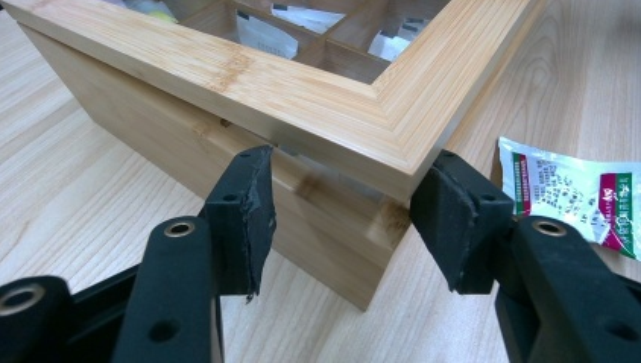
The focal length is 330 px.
<question>Camera-to-loose sachet at (576, 196) range? Round it.</question>
<answer>approx. 19 cm</answer>
<question>Need depth of the spot at pixel (337, 31) from the camera. Round it.</question>
<answer>approx. 17 cm</answer>
<question>Relative to the camera, is the spot at pixel (66, 102) nearer than the spot at pixel (233, 210)? Write 1 for yes and 0 for no.</question>
<answer>0</answer>
<question>Check whether the distance from the camera to the spot at pixel (635, 116) is below 50 cm. Write 1 for yes and 0 for no.</question>
<answer>1</answer>
